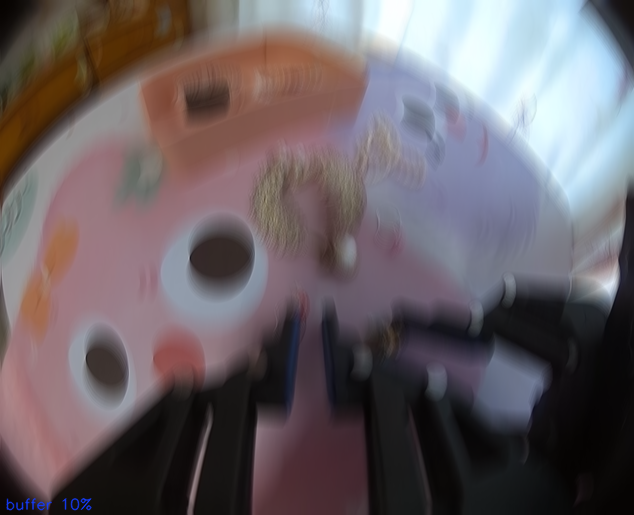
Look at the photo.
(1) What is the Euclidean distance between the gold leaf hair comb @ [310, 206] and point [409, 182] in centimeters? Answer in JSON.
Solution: {"estimate_cm": 8.9}
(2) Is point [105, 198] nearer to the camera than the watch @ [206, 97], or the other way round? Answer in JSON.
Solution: {"estimate": "point [105, 198]"}
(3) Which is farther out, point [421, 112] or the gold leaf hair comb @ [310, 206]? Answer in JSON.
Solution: {"estimate": "point [421, 112]"}
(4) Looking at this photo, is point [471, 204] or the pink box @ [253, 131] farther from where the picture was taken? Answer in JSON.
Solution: {"estimate": "point [471, 204]"}
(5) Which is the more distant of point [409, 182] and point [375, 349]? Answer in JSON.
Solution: {"estimate": "point [409, 182]"}
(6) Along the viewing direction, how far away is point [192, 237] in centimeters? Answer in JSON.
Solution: {"estimate_cm": 14.2}
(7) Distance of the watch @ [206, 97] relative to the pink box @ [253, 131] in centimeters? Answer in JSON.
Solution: {"estimate_cm": 6.8}
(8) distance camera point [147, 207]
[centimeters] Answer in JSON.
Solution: {"estimate_cm": 14.6}
